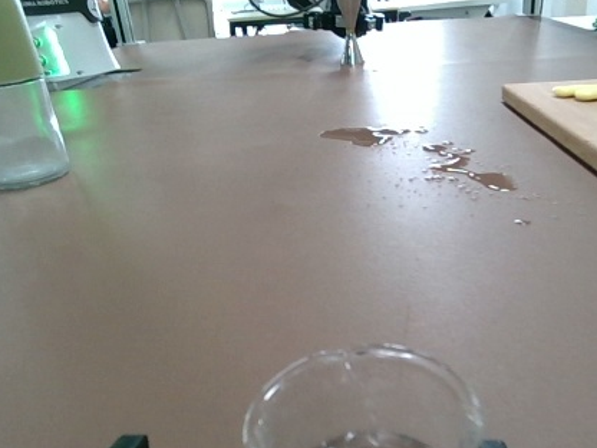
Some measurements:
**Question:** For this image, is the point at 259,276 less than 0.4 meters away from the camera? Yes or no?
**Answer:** Yes.

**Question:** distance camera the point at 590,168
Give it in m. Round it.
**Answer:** 0.39 meters.

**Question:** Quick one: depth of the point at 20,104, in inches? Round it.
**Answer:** 19 inches.

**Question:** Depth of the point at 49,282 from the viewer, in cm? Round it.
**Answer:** 32 centimeters.

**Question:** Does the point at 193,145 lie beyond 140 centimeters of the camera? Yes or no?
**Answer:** No.

